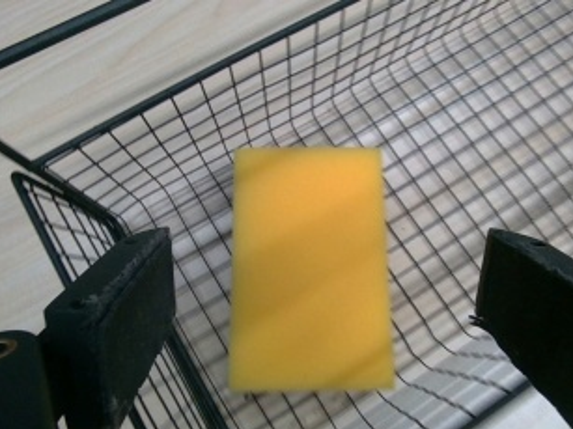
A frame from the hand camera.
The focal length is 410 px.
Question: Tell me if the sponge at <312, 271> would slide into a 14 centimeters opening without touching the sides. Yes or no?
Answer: Yes.

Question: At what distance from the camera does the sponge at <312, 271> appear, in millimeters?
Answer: Maybe 173 millimeters.

